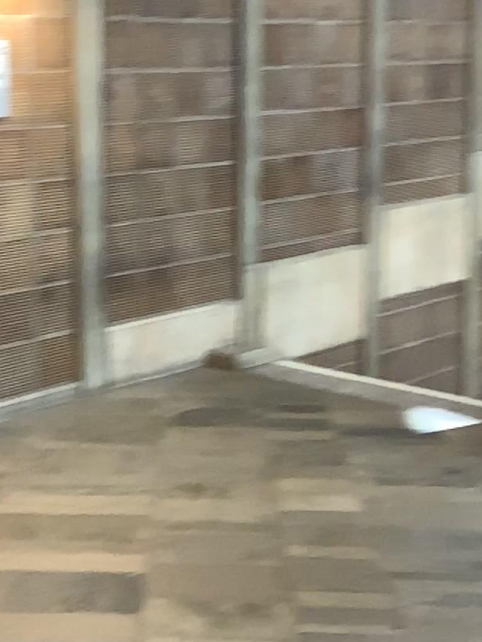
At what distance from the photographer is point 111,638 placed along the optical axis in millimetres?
3588

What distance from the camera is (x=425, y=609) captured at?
3835 mm

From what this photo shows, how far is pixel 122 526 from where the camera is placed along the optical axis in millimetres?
4407

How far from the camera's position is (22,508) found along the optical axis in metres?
4.55
